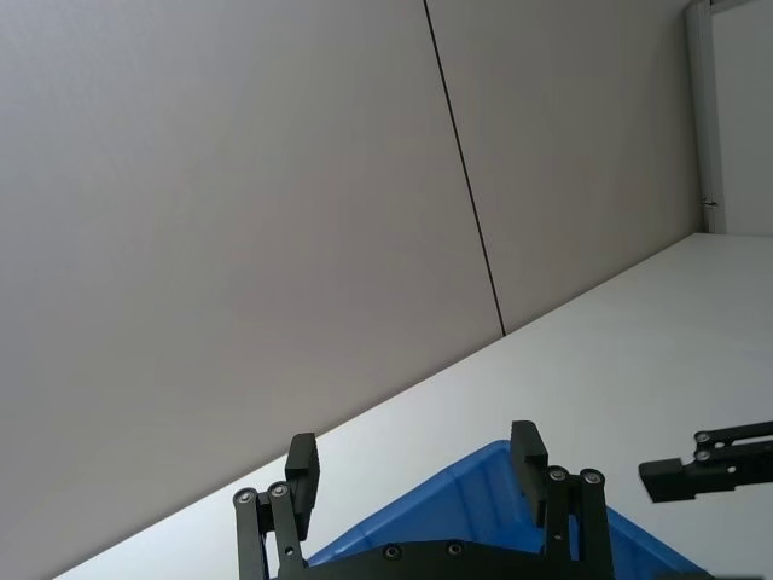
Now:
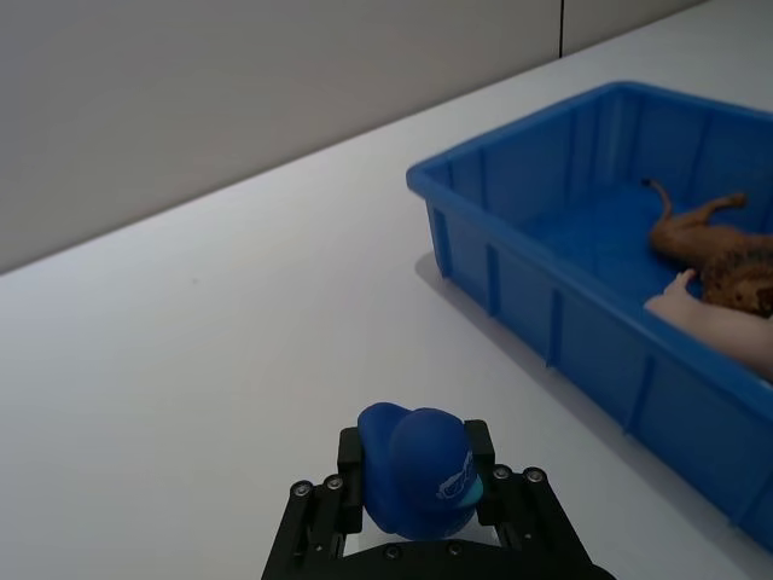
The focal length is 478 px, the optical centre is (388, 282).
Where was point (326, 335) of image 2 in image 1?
out of view
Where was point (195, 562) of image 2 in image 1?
out of view
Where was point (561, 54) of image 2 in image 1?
[504, 333]
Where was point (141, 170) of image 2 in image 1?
[110, 512]
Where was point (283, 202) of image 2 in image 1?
[230, 539]
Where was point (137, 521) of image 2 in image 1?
out of view
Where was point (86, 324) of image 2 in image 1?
out of view
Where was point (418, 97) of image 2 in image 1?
[371, 396]
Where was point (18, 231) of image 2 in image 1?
out of view
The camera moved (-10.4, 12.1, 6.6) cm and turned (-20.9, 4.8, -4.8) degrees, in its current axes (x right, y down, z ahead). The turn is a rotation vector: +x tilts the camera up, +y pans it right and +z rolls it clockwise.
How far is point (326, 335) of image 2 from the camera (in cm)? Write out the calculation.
Same point in image 1: out of view, so can't triangulate
Estimated depth ≈ 27.7 cm
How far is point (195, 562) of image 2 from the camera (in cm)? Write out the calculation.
Same point in image 1: out of view, so can't triangulate
Estimated depth ≈ 19.0 cm
